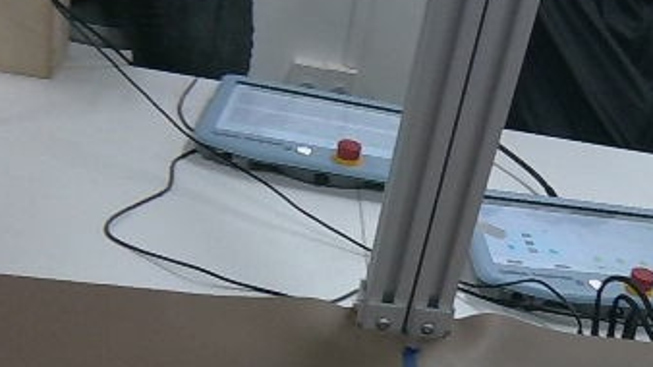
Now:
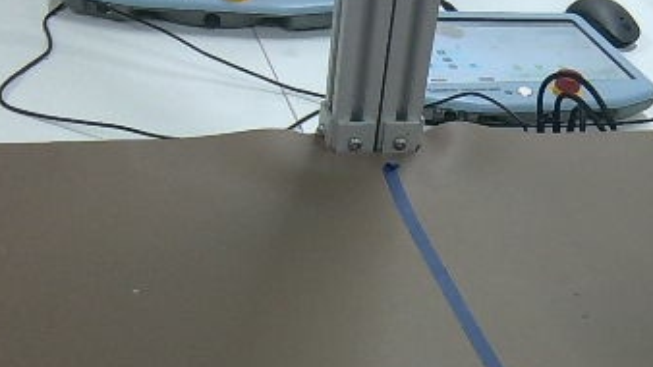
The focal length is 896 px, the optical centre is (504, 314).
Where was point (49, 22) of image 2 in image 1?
[177, 164]
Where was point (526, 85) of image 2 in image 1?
[598, 278]
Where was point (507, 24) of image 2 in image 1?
[600, 214]
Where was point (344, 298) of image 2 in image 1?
out of view
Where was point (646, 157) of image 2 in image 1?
out of view
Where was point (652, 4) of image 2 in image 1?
out of view
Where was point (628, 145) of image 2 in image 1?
out of view
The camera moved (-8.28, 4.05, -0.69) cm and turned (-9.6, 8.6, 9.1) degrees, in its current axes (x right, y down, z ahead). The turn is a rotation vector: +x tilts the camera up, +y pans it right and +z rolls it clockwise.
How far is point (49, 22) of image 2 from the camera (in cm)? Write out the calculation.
Same point in image 1: (177, 164)
Lens distortion: small
Corrected for the turn = (177, 164) rotated by (9.6, -8.6, -9.1) degrees = (-38, 59)
Shift in x = -38 - 49 = -87 px
Pixels from centre = -38 - 504 = -542 px
Depth = (focal length * move right - pixels from centre * move ahead) / shift = (896 * (-8.28) - (-542) * (-0.69)) / (-87) = (-7418.88 - 373.98) / (-87) = -7792.86 / (-87) = 89.6 cm
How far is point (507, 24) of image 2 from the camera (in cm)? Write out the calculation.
Same point in image 1: (600, 214)
Lens distortion: small
Corrected for the turn = (600, 214) rotated by (9.6, -8.6, -9.1) degrees = (437, 55)
Shift in x = 437 - 507 = -70 px
Pixels from centre = 437 - 504 = -67 px
Depth = (focal length * move right - pixels from centre * move ahead) / shift = (896 * (-8.28) - (-67) * (-0.69)) / (-70) = (-7418.88 - 46.23) / (-70) = -7465.11 / (-70) = 106.6 cm
